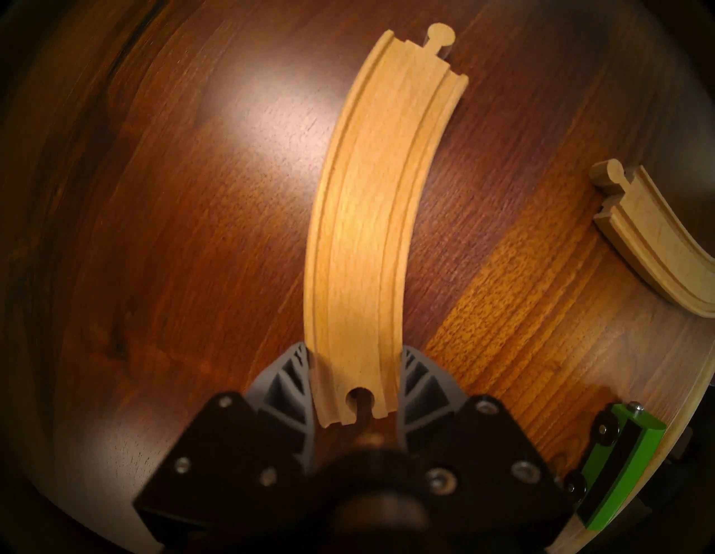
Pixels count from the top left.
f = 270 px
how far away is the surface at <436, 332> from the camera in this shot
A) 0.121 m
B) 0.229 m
A
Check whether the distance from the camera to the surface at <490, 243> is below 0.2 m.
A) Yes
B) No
A
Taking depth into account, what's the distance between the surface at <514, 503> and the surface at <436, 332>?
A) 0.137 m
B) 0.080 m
B
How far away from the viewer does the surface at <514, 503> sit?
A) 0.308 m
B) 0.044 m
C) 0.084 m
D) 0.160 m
B
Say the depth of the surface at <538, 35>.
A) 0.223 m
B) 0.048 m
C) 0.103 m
C
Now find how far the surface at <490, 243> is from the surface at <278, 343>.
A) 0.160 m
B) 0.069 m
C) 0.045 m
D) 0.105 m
D
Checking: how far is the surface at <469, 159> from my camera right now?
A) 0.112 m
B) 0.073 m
A
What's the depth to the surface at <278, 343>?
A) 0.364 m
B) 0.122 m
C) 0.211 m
B
